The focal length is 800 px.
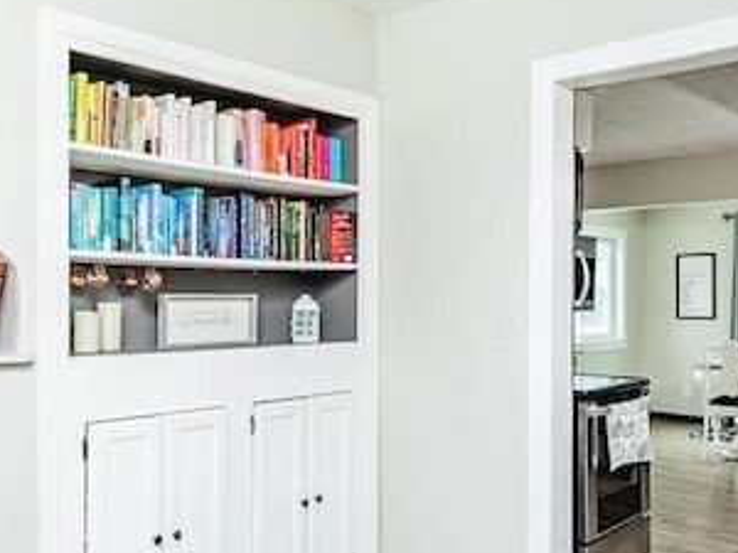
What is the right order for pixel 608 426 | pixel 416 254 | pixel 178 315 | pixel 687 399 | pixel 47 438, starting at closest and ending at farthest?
pixel 47 438 < pixel 178 315 < pixel 416 254 < pixel 608 426 < pixel 687 399

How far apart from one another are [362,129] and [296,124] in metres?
0.30

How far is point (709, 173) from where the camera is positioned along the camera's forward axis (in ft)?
23.1

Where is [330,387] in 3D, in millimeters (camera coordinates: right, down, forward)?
(-155, 427, 3078)

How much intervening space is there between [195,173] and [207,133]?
138mm

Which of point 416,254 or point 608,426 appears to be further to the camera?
point 608,426

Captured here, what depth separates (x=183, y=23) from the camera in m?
2.58

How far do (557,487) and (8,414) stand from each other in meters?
1.82

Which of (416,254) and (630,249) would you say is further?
(630,249)

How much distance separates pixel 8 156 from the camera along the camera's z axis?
2.08m

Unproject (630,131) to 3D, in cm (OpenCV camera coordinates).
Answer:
(178, -99, 600)

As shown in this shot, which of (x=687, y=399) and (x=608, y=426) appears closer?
(x=608, y=426)

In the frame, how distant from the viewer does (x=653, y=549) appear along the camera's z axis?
4.59 metres

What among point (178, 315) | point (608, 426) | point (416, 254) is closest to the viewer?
point (178, 315)

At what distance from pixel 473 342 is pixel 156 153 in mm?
1328

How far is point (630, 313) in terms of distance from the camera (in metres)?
9.71

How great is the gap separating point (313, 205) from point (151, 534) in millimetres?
1509

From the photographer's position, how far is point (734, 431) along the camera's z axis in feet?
27.0

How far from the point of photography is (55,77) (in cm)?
219

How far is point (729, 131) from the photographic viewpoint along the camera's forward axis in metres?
6.16

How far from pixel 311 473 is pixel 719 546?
9.31 ft

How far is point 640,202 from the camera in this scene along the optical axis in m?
7.38

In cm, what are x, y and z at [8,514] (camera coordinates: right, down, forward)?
(-98, 65, 204)
